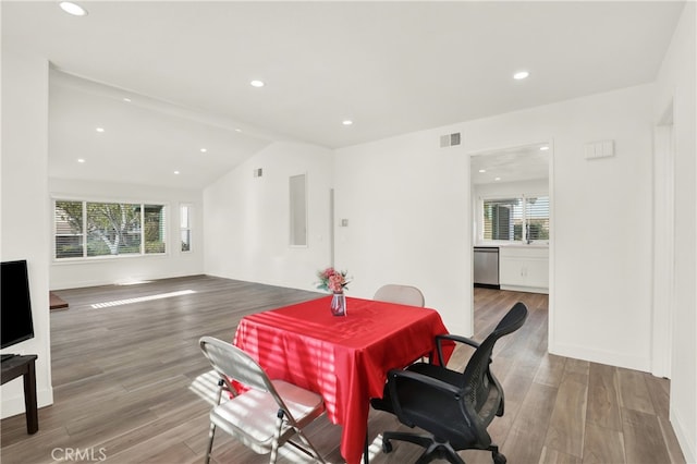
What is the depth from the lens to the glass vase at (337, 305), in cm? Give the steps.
Opposite edges: (338, 292), (338, 316)
Real span parallel to the image plane: about 17.1 cm
Span in the image = 316 - 292 = 24 px
Focal length: about 330 px
Depth = focal length * real span / span in the image = 330 * 17.1 / 24 = 235.1 cm
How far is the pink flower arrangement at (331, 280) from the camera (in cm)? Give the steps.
Opposite edges: (317, 281), (349, 281)
Real span parallel to the image plane: about 22.5 cm
Span in the image = 349 - 317 = 32 px
Depth = focal length * real span / span in the image = 330 * 22.5 / 32 = 232.0 cm
